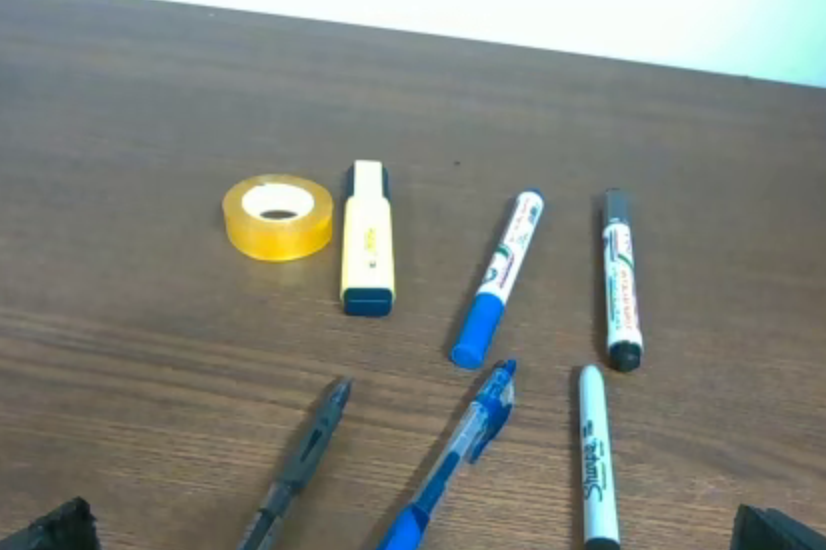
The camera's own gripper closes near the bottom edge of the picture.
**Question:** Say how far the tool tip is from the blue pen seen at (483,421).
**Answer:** Close to 7.0 in.

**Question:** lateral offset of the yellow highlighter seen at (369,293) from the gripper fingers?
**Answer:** 1.0 in to the left to line up with the yellow highlighter.

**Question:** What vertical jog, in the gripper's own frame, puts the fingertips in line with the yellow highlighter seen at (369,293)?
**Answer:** The TCP, moving up or down in the tool frame to center on the yellow highlighter seen at (369,293), needs to go 2.1 in down.

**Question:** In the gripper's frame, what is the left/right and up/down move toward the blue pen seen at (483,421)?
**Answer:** The alignment correction needed for the blue pen seen at (483,421) in the gripper frame is 1.0 in to the right and 3.4 in down.

